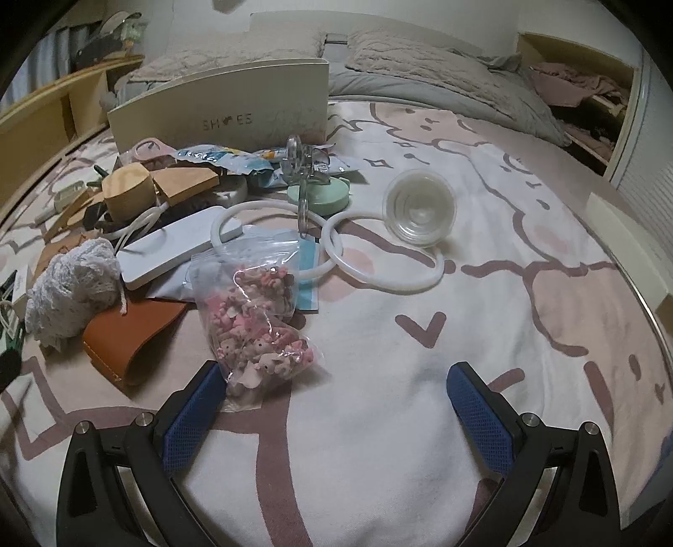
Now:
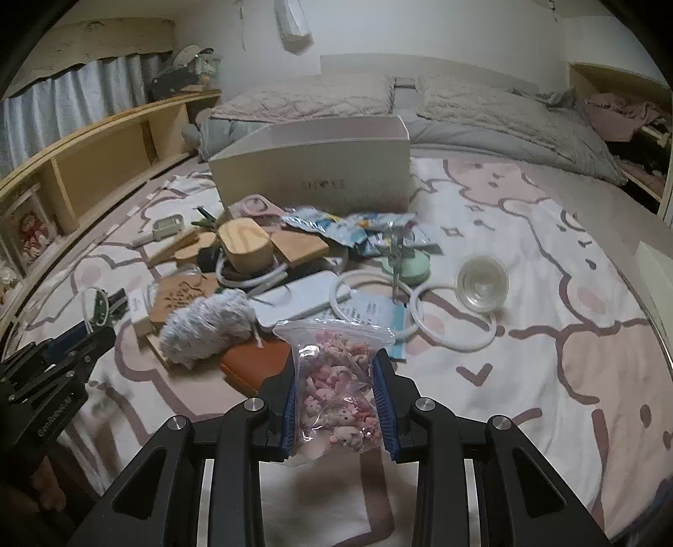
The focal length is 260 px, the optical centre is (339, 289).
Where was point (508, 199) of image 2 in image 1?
[443, 140]
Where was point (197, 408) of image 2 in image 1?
[65, 403]
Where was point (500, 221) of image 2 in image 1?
[435, 157]
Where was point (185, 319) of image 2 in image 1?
[42, 286]
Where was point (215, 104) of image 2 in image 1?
[135, 69]
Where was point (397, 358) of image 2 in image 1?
[305, 309]
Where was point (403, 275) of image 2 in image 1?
[313, 203]
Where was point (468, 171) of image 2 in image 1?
[398, 115]
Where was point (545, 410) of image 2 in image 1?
[527, 369]
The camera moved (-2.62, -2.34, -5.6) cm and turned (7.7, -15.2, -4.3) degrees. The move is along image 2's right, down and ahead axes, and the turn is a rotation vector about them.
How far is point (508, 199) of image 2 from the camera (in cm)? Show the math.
Match in image 1: (443, 140)
Lens distortion: too large to triangulate
Estimated depth: about 39.8 cm
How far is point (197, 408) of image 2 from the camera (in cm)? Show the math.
Match in image 1: (65, 403)
Lens distortion: too large to triangulate
Estimated depth: about 15.2 cm
